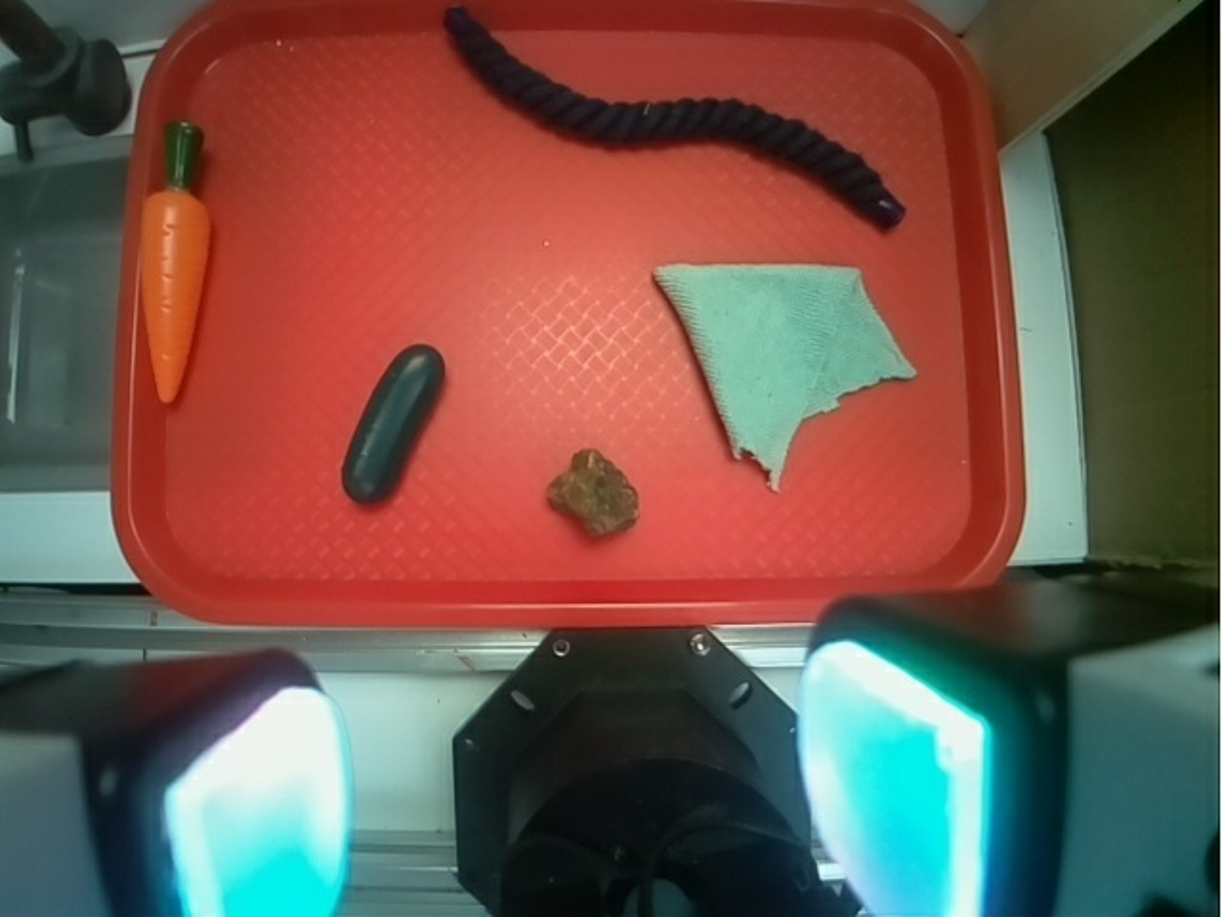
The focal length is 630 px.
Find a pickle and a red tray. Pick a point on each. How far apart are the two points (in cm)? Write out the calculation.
Pickle: pixel (394, 423), depth ≈ 26.7 cm
Red tray: pixel (573, 572), depth ≈ 28.3 cm
Gap in the image plane ≈ 10.1 cm
Depth gap = 28.3 - 26.7 = 1.6 cm
Straight-line distance = sqrt(gap in the image plane^2 + depth gap^2) = sqrt(10.1^2 + 1.6^2) = 10.2 cm
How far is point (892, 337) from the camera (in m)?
0.297
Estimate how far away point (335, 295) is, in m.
0.289
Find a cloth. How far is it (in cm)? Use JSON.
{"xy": [787, 354], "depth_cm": 28.7}
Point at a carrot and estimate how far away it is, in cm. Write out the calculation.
Position in the image: (176, 262)
Opposite edges: (165, 404), (183, 123)
Apparent span = sqrt((183 - 165)^2 + (404 - 123)^2) = 282 px
Actual span ≈ 12.7 cm
Distance from the camera = focal length * actual span / apparent span = 630 * 12.7 / 282 = 28.4 cm
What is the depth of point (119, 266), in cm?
29.5
